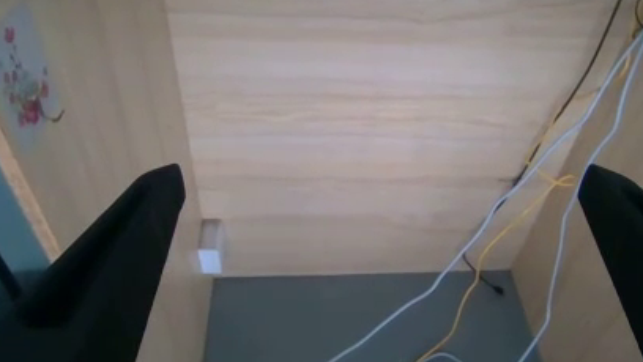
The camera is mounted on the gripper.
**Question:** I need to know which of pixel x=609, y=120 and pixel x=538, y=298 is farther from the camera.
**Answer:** Pixel x=538, y=298.

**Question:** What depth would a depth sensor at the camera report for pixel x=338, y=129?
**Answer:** About 0.955 meters.

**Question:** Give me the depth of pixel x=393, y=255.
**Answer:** About 1.220 meters.

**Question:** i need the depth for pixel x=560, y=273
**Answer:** About 1.063 meters.

